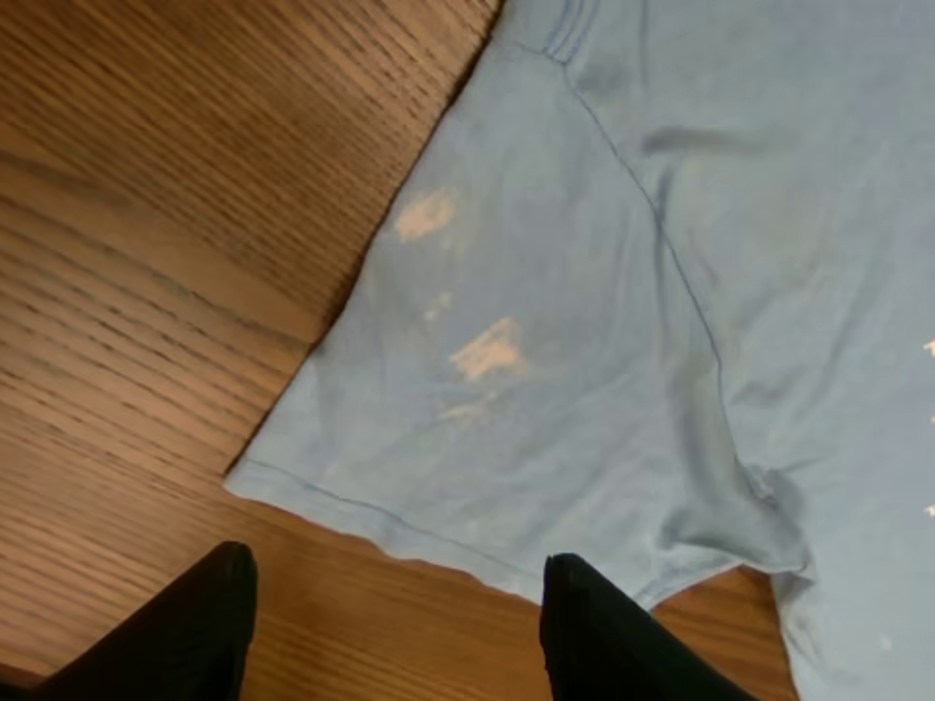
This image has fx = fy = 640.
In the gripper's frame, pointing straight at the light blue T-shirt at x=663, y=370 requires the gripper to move down.
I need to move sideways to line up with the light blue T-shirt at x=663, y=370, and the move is 95 mm right.
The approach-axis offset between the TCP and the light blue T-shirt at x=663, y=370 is 133 mm.
